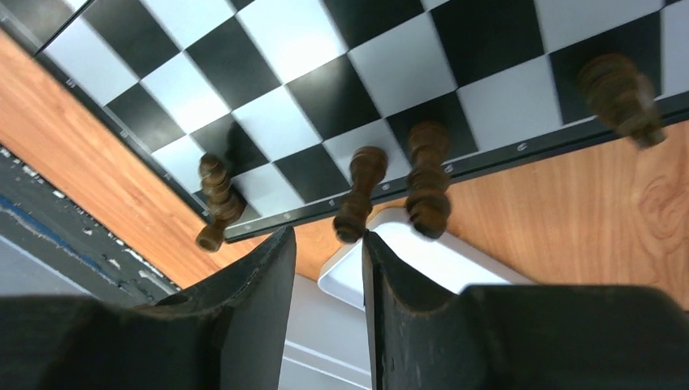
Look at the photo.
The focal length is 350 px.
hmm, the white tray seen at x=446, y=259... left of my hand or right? From the hand's current position, the white tray is to the right.
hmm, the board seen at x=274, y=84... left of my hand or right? From the hand's current position, the board is to the left.
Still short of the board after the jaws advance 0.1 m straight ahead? no
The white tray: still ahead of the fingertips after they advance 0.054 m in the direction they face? no
